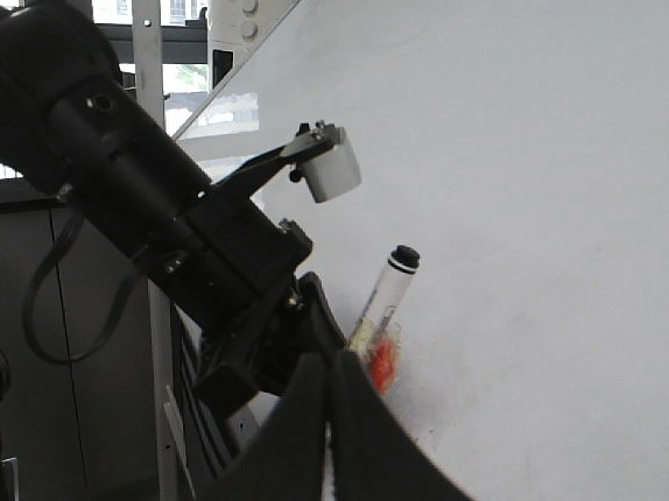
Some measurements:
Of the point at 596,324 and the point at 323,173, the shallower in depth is the point at 323,173.
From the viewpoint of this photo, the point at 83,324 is 1046 millimetres away.
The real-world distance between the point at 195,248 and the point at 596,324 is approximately 223 millimetres.
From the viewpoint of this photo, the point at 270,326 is 280 millimetres away.
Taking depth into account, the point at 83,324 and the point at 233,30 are 694 millimetres apart.
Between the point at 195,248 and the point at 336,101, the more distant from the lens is the point at 336,101.
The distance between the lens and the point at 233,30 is 1253 millimetres.
